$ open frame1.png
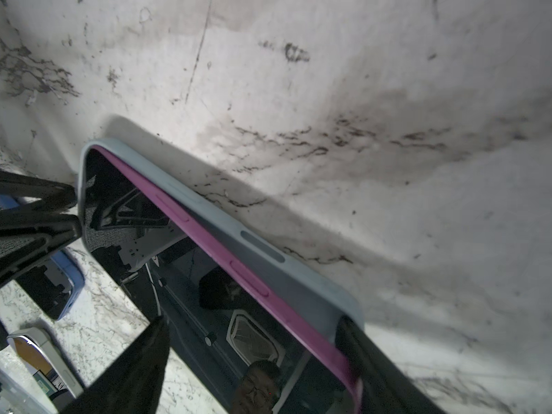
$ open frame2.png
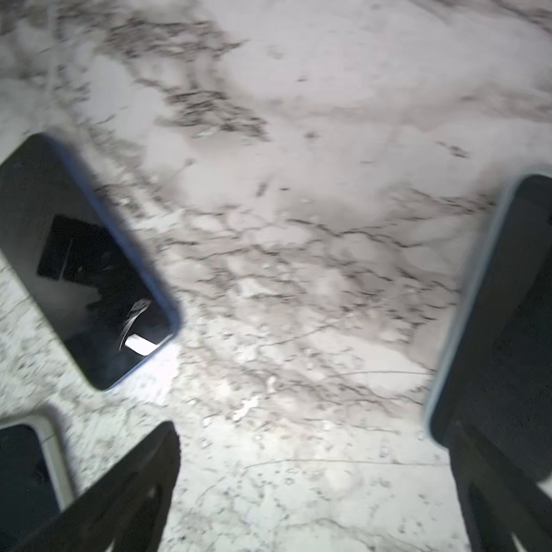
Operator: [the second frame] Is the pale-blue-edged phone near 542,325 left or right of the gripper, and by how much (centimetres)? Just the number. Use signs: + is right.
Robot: +12.1
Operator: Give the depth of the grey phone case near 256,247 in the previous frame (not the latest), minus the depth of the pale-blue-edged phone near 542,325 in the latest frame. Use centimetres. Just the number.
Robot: -6.7
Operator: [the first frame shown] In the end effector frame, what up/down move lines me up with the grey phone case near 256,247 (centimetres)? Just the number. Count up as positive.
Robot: +2.8
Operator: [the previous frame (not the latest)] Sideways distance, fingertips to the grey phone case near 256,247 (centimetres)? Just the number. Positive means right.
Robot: +0.2
